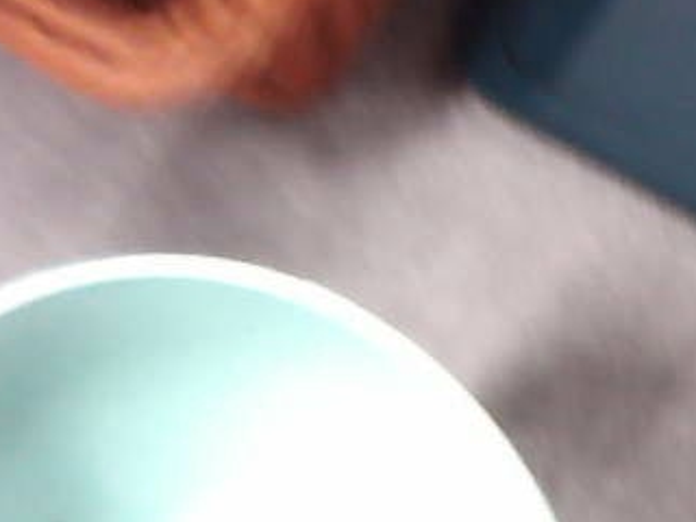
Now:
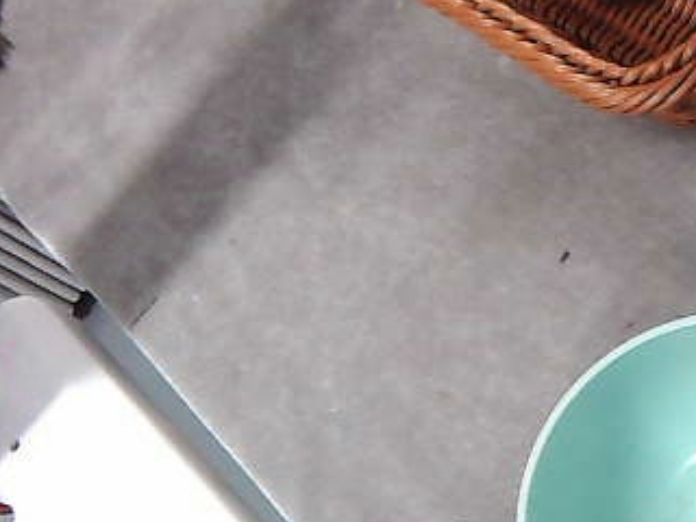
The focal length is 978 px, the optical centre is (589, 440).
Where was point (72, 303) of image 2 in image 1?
out of view
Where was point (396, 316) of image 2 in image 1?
out of view
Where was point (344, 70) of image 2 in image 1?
out of view
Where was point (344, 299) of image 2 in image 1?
out of view
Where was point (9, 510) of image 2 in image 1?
out of view
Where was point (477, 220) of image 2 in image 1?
out of view
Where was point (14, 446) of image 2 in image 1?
out of view
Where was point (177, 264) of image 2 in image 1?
out of view
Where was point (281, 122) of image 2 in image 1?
out of view
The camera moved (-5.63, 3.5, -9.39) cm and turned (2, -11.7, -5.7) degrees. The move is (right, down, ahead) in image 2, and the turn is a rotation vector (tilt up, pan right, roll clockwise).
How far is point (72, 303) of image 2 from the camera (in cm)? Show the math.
In image 1: out of view, so can't triangulate
Estimated depth ≈ 49.3 cm
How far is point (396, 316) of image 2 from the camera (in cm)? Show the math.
In image 1: out of view, so can't triangulate
Estimated depth ≈ 40.5 cm
